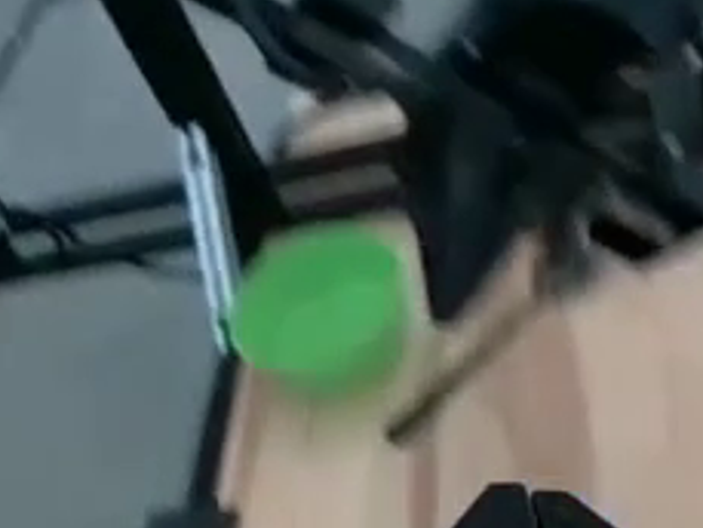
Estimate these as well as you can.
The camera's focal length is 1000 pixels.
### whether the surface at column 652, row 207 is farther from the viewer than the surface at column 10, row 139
no

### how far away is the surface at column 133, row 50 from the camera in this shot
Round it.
~0.7 m

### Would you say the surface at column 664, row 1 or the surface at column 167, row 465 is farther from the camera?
the surface at column 167, row 465

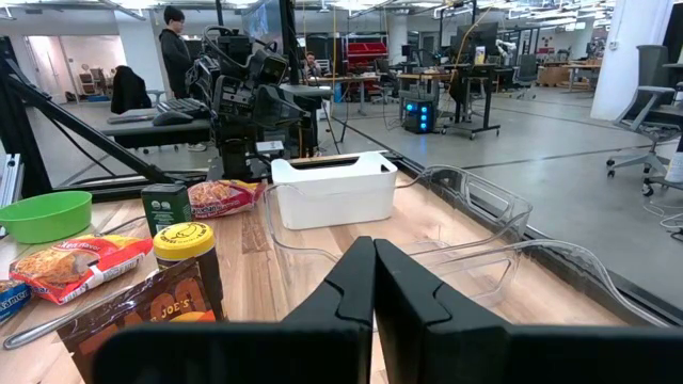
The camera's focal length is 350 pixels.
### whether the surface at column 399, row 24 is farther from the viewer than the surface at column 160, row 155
yes

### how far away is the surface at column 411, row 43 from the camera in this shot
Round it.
~4.5 m

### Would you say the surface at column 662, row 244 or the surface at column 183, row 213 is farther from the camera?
the surface at column 662, row 244

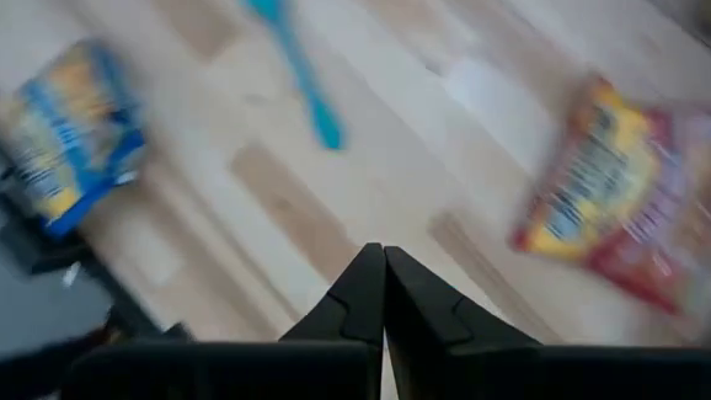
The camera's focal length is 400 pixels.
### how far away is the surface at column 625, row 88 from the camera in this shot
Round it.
~0.3 m

